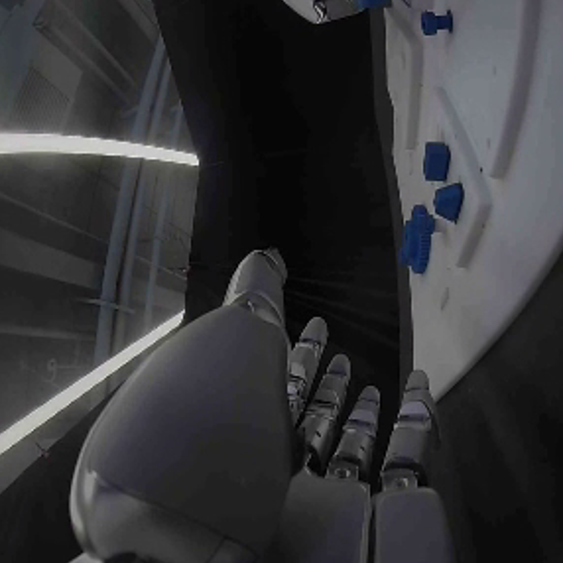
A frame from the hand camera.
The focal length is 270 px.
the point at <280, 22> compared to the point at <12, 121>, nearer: point at <280, 22>
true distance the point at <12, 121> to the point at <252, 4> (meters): 2.02
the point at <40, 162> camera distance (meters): 1.44
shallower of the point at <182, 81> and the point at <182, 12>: point at <182, 12>
